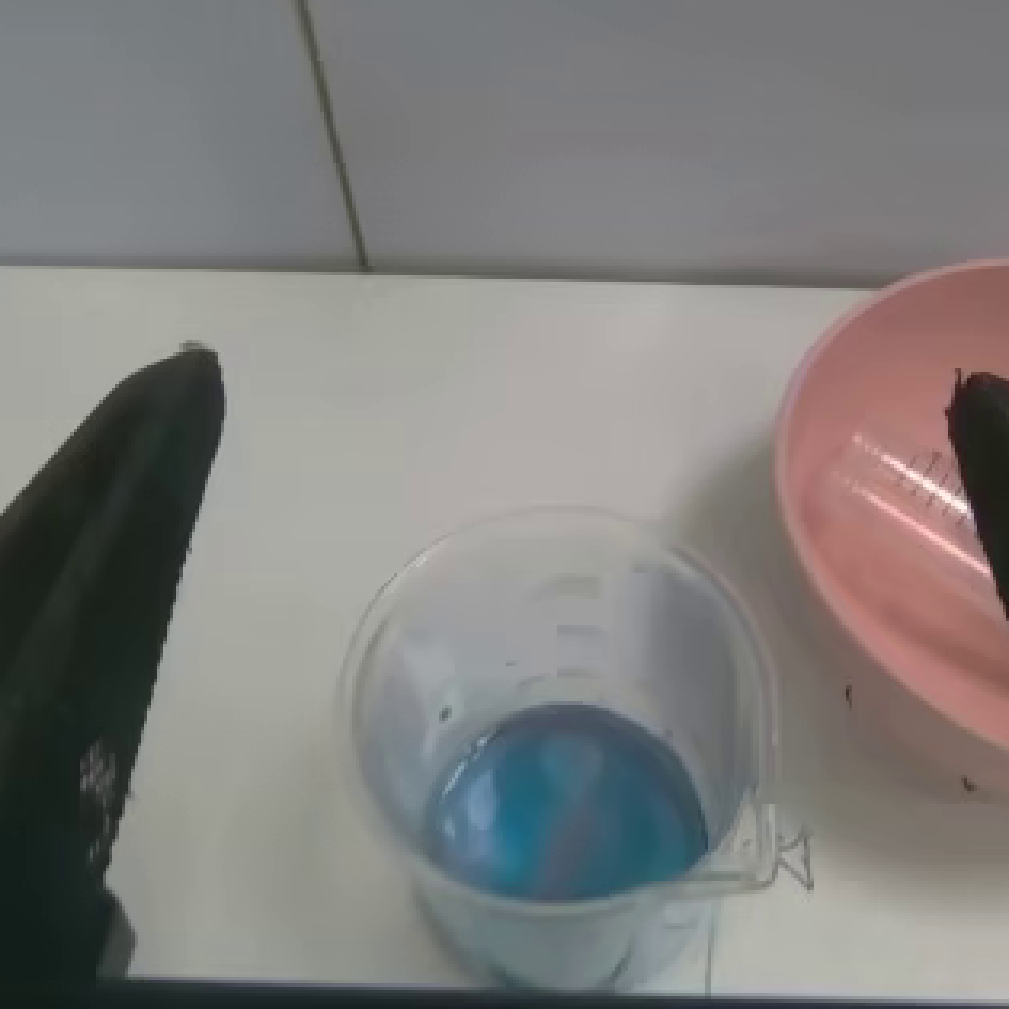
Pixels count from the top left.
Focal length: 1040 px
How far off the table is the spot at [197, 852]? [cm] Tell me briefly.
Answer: Relative to the table, the height of the spot at [197, 852] is 0.0 centimetres.
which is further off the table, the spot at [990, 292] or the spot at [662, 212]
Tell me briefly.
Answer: Of the spot at [990, 292] and the spot at [662, 212], the spot at [990, 292] is higher.
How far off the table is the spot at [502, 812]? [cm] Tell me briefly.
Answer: Measured up from the table, the spot at [502, 812] is at 0.0 centimetres.
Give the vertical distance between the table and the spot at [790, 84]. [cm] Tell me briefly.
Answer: Relative to the table, the height of the spot at [790, 84] is 8.5 centimetres.
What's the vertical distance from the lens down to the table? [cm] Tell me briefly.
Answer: The camera is 28.3 centimetres above the table.
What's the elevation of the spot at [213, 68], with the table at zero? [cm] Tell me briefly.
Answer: Measured up from the table, the spot at [213, 68] is at 9.1 centimetres.
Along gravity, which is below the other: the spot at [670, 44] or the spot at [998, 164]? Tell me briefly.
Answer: Of the spot at [670, 44] and the spot at [998, 164], the spot at [998, 164] is lower.
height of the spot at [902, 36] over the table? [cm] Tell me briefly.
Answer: The spot at [902, 36] is 10.2 centimetres above the table.
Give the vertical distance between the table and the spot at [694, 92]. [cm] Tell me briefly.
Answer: The spot at [694, 92] is 8.2 centimetres above the table.
